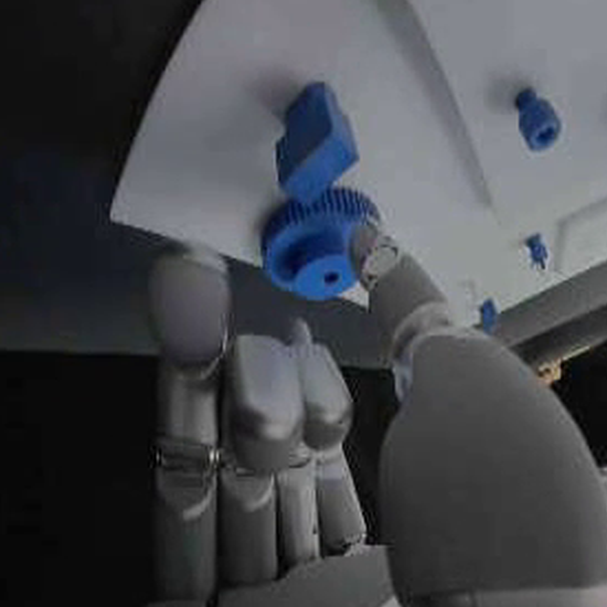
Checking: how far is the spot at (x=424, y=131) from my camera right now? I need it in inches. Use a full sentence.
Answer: From where the picture was taken, the spot at (x=424, y=131) is about 4.2 inches away.
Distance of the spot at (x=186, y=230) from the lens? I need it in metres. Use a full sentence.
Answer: The camera is separated from the spot at (x=186, y=230) by 0.130 metres.
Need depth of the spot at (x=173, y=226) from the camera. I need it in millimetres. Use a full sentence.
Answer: The camera is separated from the spot at (x=173, y=226) by 126 millimetres.
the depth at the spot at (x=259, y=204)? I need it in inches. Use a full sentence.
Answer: In camera coordinates, the spot at (x=259, y=204) has a depth of 5.1 inches.
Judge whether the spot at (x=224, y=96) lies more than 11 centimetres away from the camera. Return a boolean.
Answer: False
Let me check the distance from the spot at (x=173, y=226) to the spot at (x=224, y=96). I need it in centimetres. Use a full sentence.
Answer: The vector from the spot at (x=173, y=226) to the spot at (x=224, y=96) has a length of 5.4 centimetres.
